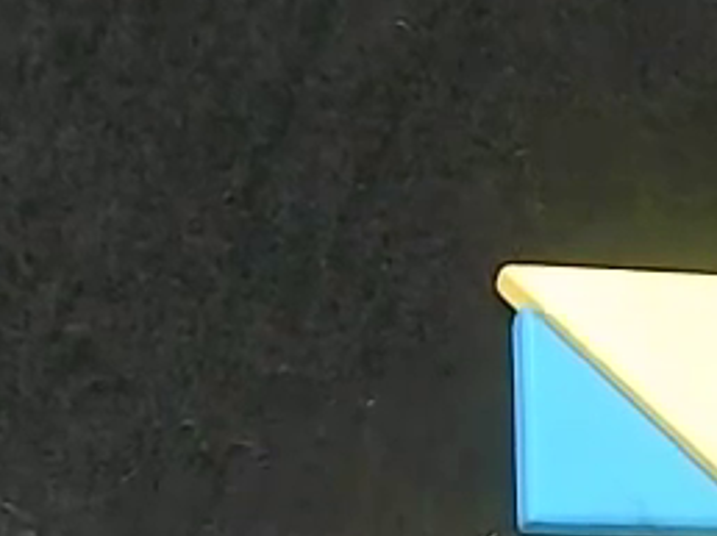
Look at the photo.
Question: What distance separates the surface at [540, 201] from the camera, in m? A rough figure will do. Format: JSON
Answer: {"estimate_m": 0.21}

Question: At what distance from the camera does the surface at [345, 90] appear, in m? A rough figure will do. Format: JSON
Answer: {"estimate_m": 0.22}

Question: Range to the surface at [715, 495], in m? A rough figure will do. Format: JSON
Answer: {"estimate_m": 0.18}

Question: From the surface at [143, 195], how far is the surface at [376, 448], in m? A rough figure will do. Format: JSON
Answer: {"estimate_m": 0.06}

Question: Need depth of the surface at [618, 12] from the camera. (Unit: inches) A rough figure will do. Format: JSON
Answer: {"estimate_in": 9}

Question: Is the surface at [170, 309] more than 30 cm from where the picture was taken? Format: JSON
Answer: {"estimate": false}

